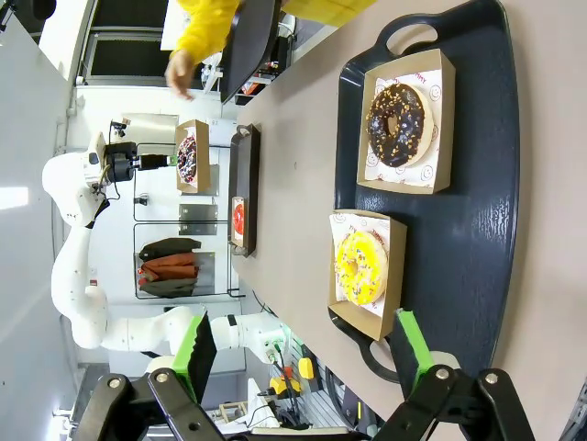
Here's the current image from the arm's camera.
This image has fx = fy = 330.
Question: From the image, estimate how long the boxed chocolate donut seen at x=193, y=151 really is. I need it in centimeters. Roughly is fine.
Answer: 14 cm, roughly.

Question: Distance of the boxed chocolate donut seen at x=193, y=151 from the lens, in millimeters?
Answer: The boxed chocolate donut seen at x=193, y=151 sits about 614 mm away.

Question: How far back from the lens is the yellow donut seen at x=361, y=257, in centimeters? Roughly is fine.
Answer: It's roughly 40 cm from the lens.

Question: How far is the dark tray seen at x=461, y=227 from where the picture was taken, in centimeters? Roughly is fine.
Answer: Maybe 30 cm.

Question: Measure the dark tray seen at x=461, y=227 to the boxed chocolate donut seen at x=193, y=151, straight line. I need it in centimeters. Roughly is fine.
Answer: They're about 50 cm apart.

